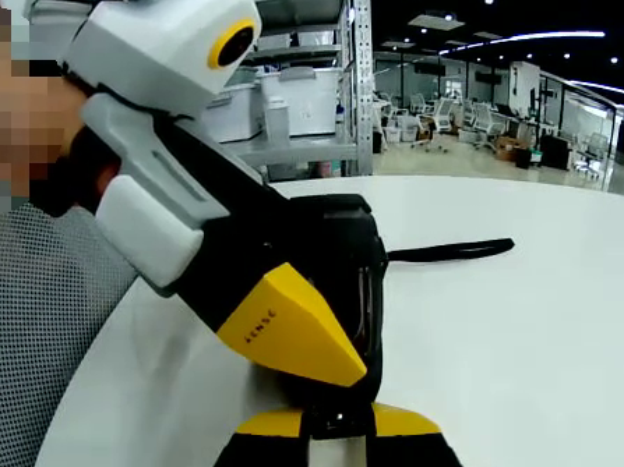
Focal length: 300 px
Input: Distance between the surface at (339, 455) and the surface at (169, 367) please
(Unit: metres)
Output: about 0.117 m
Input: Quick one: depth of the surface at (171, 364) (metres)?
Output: about 0.160 m
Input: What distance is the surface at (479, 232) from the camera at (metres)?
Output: about 0.280 m
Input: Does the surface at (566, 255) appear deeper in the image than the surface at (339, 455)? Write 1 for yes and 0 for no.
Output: 1
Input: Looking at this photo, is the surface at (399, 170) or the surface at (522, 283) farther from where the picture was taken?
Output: the surface at (399, 170)
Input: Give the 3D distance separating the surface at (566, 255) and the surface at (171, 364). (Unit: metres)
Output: about 0.370 m
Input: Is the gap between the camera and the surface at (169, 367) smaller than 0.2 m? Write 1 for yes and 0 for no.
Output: 1
